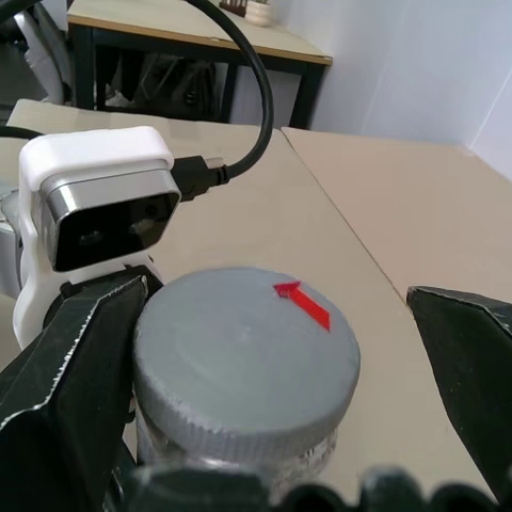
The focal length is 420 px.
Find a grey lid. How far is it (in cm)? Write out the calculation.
Location: (242, 379)
Edge pixels: (134, 364), (360, 364)
Size in the image = 360 - 134 = 226 px
Real size ≈ 4.3 cm
Distance from the camera = focal length · real size / size in the image = 420 · 4.3 / 226 = 8.0 cm
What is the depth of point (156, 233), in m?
0.160
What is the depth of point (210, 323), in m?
0.084
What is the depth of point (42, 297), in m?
0.154
